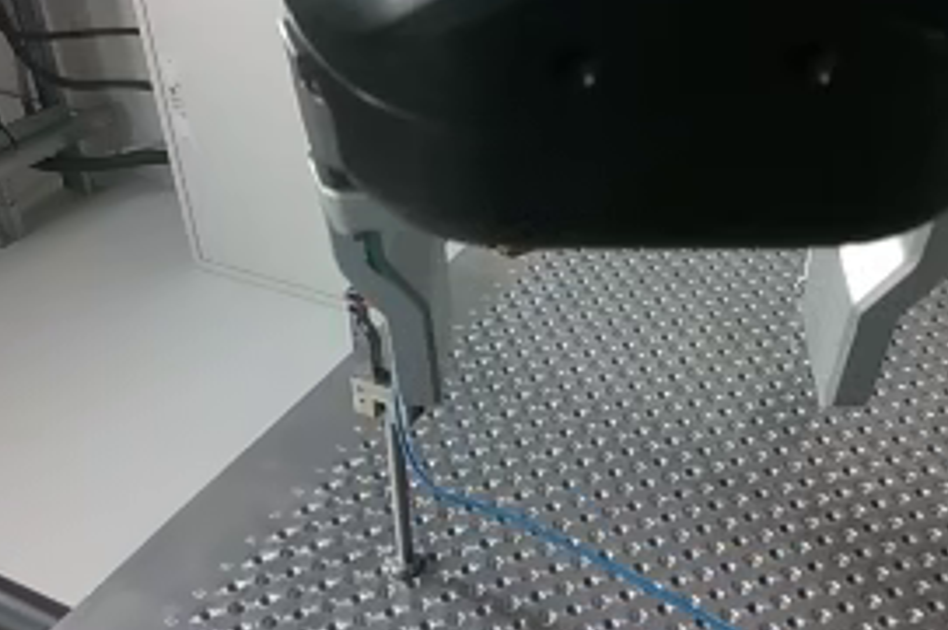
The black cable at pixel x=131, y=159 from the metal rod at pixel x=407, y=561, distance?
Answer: 192.7cm.
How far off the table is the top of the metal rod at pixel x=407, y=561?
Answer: 10.4cm.
